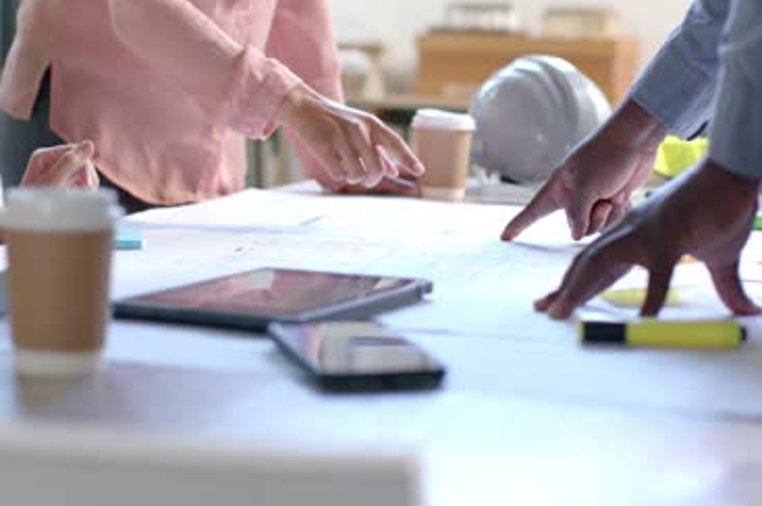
Input: Tell me the distance between the camera and the white plastic lid near x=59, y=210.
Output: 1.63 meters
Input: Tell me the distance between the camera and the blue shirt cuff near x=675, y=92.
Output: 2.49 meters
Input: Tell me the distance between the camera and the yellow marker near x=665, y=334.
Output: 1.87 meters
Input: Tell me the distance between the camera and the black smartphone near x=358, y=355.
Output: 1.70 meters
Input: Tell me the distance between the camera and the white hard hat near x=534, y=117.
Output: 3.05 meters
Input: Tell me the distance between the camera and the spot at pixel x=628, y=160.
Output: 2.51 meters
Input: Which object, the disposable coffee cup near x=59, y=276 or the spot at pixel x=125, y=88, has more distance to the camera?
Output: the spot at pixel x=125, y=88
Input: what is distance of the spot at pixel x=30, y=334 to the camera
Output: 1.69 meters
